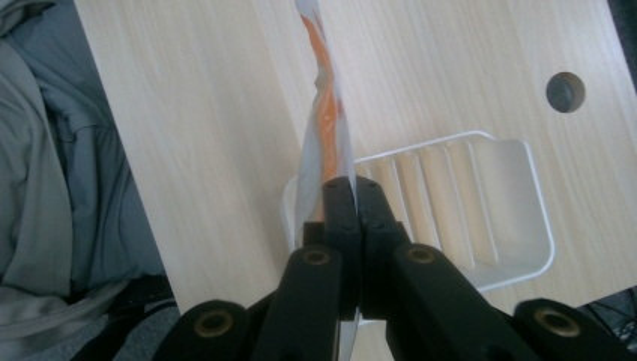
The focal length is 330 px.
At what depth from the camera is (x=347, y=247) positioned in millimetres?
79

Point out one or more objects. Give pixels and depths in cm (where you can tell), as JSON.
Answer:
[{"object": "ribbed tray", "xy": [483, 218], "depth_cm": 33.4}, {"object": "pouch", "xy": [323, 127]}]

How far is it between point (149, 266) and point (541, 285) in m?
0.50

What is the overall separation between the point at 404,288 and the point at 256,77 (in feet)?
1.15

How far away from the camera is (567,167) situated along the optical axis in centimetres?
38.9

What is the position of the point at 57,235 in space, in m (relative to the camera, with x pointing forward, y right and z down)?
(0.392, -0.315, 0.067)

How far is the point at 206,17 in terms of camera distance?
1.220ft

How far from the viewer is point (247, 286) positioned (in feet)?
1.22

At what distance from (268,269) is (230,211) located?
79 millimetres

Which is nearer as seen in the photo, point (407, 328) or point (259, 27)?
point (407, 328)

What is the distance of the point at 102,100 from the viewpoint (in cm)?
42.2

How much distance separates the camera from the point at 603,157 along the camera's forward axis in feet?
1.28

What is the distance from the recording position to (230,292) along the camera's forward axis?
0.37 m

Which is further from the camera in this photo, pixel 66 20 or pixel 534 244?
pixel 66 20

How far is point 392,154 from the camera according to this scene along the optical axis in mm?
356

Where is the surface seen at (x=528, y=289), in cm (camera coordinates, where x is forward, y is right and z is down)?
(38.4, 24.9, 12.9)

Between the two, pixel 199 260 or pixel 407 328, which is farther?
pixel 199 260

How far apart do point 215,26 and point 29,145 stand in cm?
25.7
